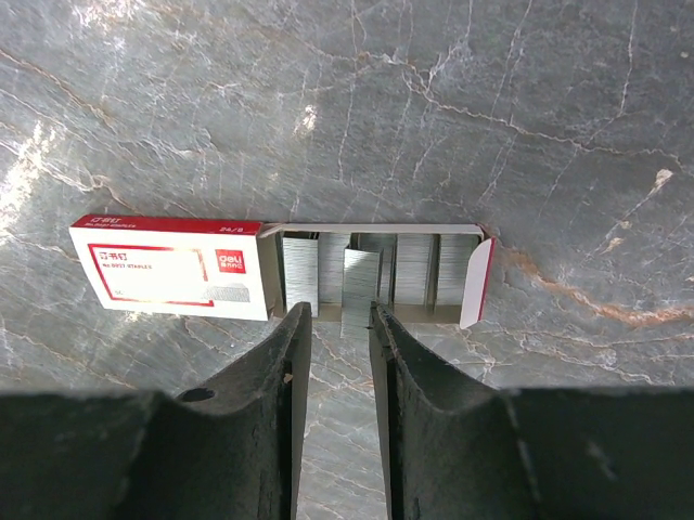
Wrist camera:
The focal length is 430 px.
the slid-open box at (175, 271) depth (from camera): 0.155 metres
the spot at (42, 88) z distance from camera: 0.131 metres
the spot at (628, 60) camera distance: 0.112 metres
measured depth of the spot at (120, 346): 0.201 metres
